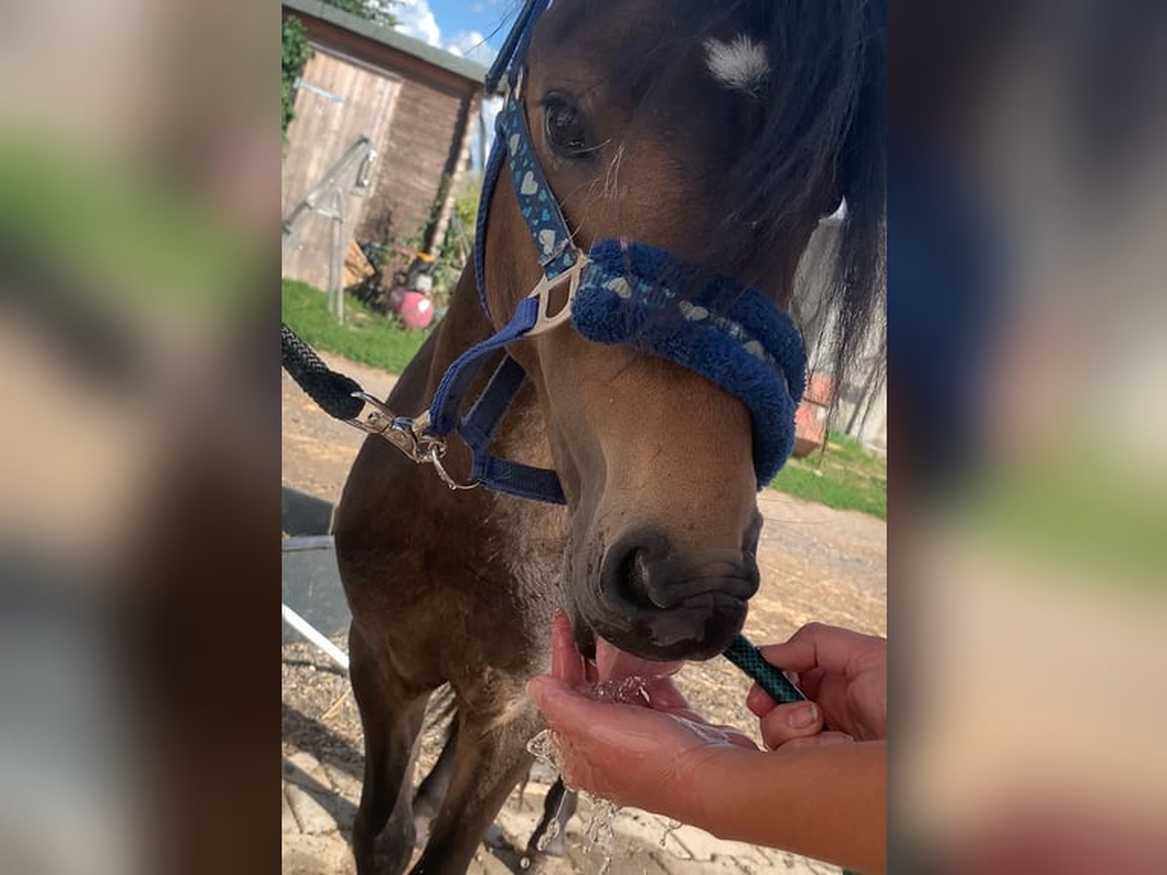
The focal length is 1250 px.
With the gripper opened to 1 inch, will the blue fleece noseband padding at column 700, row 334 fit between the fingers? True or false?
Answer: false
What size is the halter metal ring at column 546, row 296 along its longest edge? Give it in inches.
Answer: 2.7
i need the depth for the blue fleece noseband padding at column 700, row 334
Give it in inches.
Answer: 31.4
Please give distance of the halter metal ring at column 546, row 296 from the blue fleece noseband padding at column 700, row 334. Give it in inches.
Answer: 5.5
